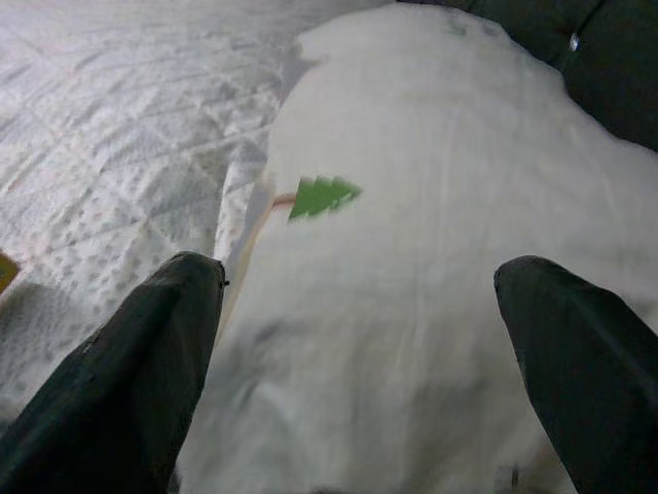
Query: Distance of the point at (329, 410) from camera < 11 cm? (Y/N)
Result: N
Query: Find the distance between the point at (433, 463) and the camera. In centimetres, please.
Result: 23.4 cm
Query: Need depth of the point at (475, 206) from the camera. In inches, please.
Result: 9.4 in
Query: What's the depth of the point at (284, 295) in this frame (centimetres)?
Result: 23.9 cm
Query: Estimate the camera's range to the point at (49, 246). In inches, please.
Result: 15.1 in
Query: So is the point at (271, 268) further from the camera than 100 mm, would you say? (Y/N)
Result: Y
